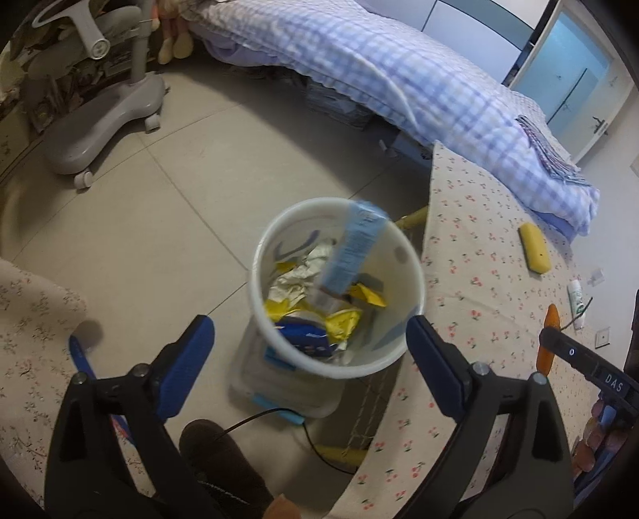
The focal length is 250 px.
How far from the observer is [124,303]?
0.427 metres

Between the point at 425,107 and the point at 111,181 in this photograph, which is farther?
the point at 111,181

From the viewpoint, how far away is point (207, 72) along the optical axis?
35.60 inches

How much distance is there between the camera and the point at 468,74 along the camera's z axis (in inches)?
16.94

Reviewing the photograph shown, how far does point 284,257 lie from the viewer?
0.335 metres

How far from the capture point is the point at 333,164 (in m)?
0.741

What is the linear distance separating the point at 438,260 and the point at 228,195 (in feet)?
1.727

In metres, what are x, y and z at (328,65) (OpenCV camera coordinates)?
(0.050, -0.498, 0.519)

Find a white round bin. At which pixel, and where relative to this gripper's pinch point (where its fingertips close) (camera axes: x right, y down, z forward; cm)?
(400, 330), offset (9.6, 4.9, 11.0)

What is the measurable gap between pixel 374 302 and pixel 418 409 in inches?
5.91

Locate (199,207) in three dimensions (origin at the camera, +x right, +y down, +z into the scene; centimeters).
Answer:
(-28.0, -11.3, 57.4)

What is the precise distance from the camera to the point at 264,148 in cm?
71.2

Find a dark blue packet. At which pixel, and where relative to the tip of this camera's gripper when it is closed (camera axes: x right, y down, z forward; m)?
[304,333], offset (-0.006, 0.058, 0.138)

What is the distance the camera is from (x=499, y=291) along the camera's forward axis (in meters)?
0.254

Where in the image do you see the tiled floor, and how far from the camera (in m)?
(160,224), 0.529 m

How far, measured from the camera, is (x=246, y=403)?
1.330ft

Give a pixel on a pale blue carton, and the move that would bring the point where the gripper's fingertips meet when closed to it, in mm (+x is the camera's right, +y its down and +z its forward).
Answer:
[352, 248], offset (44, -39, 126)

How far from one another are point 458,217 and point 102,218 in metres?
0.807

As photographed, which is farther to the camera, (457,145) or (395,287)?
(457,145)

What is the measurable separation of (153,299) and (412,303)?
499mm

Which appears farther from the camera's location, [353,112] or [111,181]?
[353,112]
